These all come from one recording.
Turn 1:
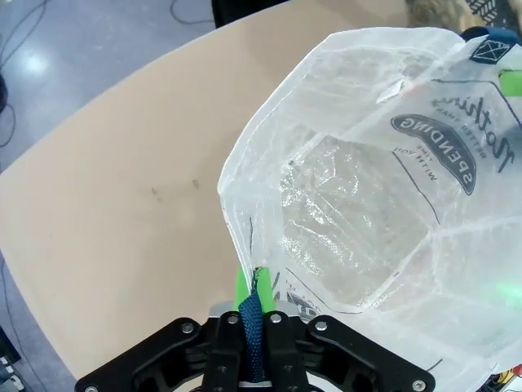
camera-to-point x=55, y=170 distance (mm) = 375
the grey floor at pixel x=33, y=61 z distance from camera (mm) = 1227
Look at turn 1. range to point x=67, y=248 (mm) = 379
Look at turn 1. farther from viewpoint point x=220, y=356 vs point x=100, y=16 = point x=100, y=16
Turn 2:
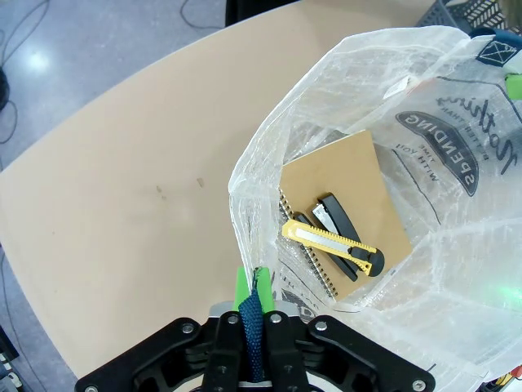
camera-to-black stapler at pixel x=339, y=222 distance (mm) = 276
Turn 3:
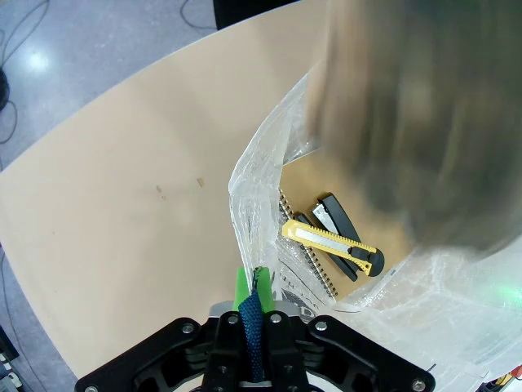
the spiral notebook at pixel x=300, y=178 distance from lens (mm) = 287
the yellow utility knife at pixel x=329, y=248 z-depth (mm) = 268
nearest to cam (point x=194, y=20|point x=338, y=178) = point x=338, y=178
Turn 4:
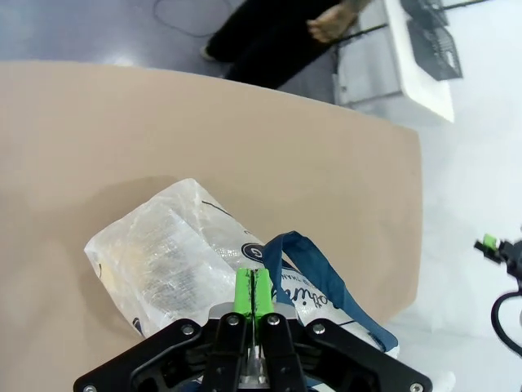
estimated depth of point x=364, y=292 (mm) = 711
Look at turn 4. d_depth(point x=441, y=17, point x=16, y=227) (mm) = 775
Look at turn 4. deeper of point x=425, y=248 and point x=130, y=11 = point x=425, y=248
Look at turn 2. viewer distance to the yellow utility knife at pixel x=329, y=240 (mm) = 265
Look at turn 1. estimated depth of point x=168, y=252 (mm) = 392
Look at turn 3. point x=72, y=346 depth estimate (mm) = 383
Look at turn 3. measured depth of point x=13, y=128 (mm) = 1238
